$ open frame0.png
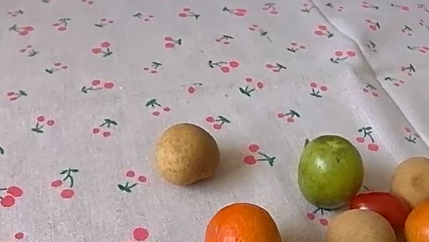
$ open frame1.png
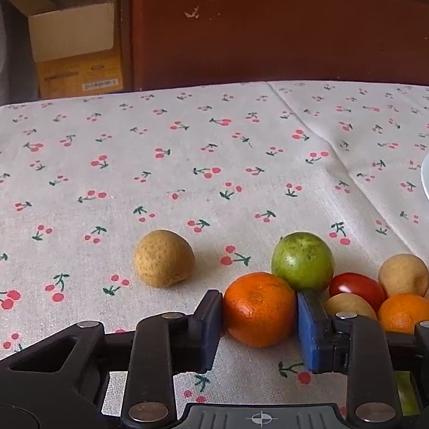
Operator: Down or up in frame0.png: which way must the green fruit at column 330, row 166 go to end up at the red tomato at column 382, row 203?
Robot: down
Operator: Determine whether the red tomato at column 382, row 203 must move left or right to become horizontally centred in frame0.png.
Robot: left
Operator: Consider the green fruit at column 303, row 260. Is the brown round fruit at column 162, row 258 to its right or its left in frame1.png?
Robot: left
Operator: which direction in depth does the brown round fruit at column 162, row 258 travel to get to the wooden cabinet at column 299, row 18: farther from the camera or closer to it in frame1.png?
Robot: farther
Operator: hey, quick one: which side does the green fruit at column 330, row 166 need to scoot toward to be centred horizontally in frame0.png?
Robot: left
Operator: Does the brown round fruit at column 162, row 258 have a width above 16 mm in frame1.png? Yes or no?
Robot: yes
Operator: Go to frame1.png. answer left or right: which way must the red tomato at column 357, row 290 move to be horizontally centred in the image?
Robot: left
